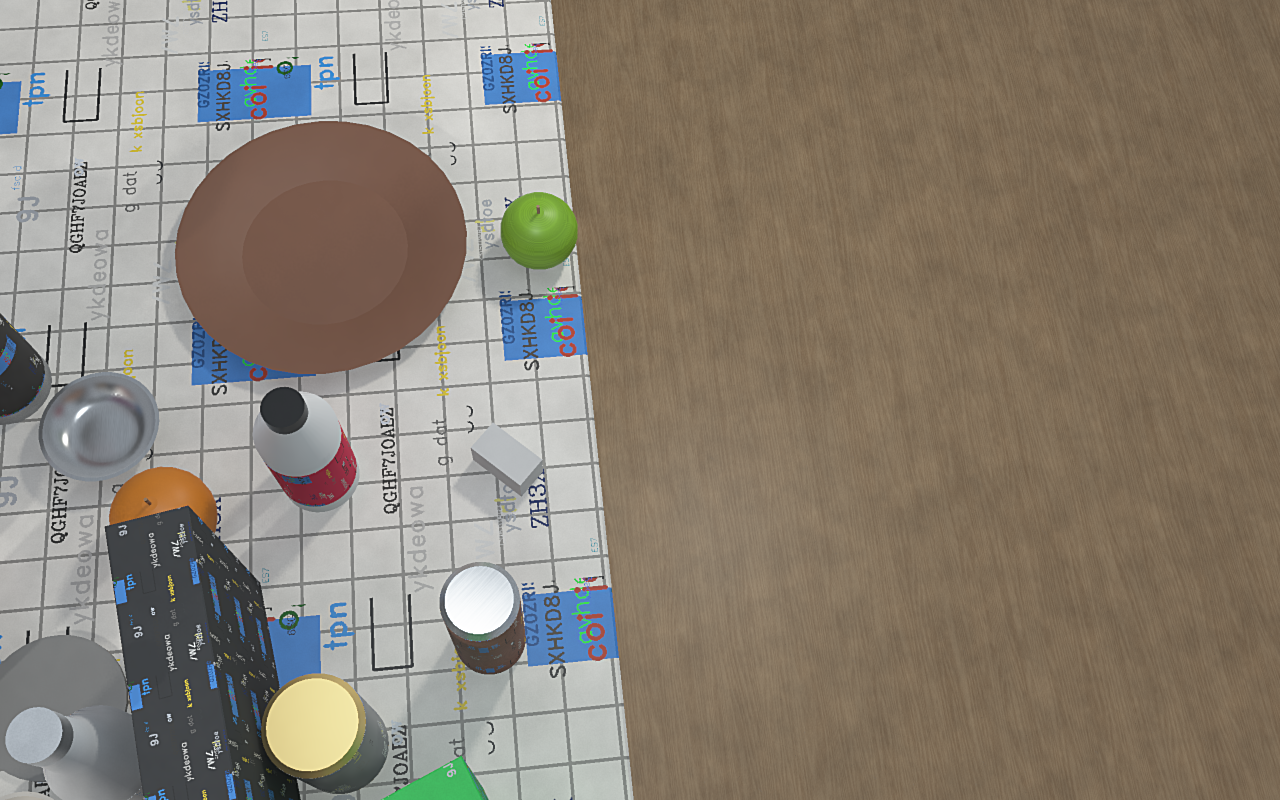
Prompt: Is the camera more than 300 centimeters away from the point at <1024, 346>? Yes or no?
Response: No.

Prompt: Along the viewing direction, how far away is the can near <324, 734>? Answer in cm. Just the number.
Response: 80.4

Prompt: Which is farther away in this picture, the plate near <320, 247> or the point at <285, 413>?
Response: plate near <320, 247>

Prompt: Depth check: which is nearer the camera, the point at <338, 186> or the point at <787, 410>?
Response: point at <338, 186>

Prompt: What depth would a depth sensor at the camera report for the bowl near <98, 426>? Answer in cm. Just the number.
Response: 99.6

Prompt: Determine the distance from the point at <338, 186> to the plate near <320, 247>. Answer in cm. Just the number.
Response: 6.1

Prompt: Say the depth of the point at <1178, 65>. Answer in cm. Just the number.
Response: 234.1

